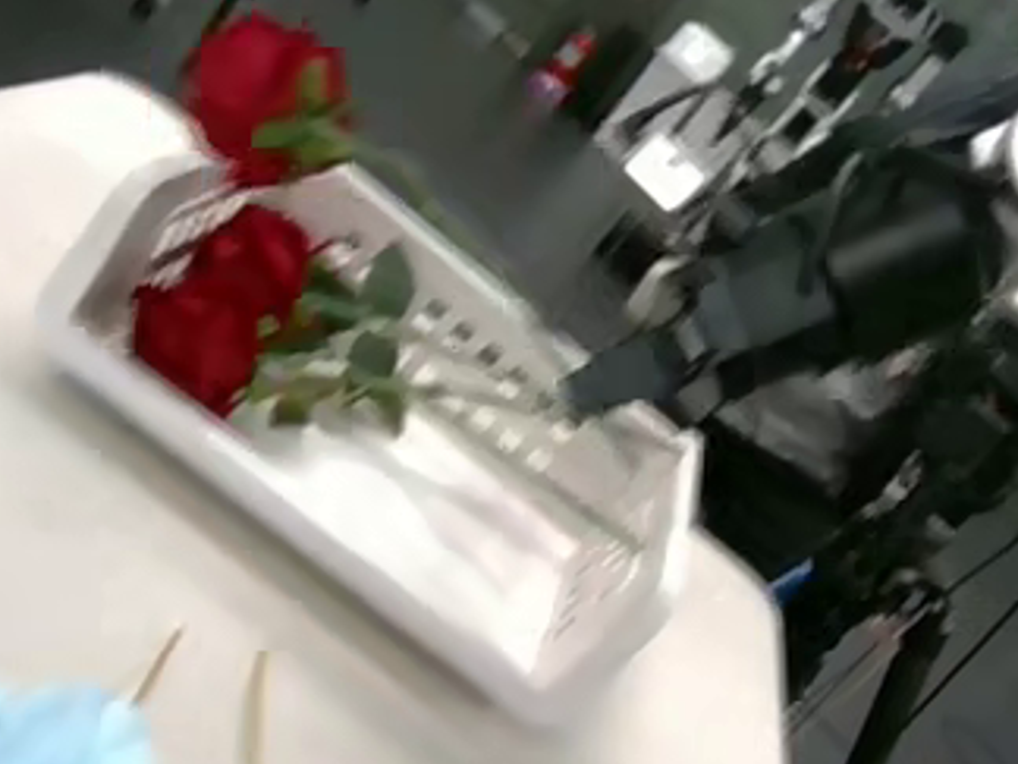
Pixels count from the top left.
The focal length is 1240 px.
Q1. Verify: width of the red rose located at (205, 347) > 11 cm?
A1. No

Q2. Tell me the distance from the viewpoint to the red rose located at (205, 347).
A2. Maybe 65 cm.

